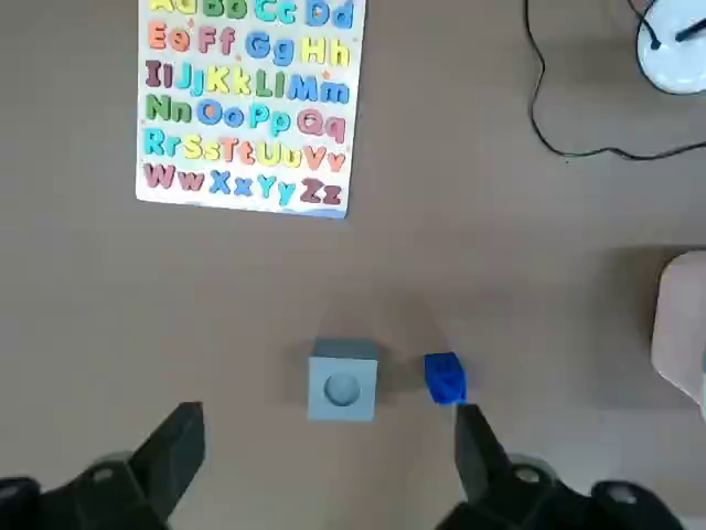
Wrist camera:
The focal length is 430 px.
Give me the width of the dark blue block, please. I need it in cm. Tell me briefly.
Approximately 5.3 cm.

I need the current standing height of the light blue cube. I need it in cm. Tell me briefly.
It stands 7.5 cm high.

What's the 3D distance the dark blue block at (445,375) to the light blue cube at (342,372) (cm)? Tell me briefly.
Estimated: 14.0 cm.

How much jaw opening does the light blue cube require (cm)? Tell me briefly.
About 9.0 cm across.

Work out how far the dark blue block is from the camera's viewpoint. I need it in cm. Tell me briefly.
Somewhere near 58.5 cm.

